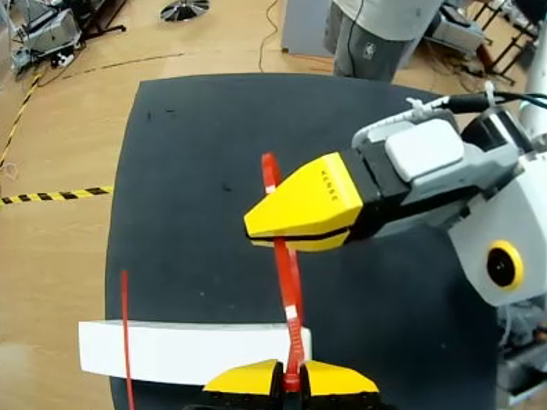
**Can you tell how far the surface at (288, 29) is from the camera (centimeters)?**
About 143.8 cm.

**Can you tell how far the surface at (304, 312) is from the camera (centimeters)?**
About 40.1 cm.

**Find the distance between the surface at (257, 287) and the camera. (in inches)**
About 16.1 in.

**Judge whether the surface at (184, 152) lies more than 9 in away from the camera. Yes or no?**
Yes.

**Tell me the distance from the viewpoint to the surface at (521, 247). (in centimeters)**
About 10.4 cm.

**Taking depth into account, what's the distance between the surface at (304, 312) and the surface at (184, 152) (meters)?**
About 0.324 m.

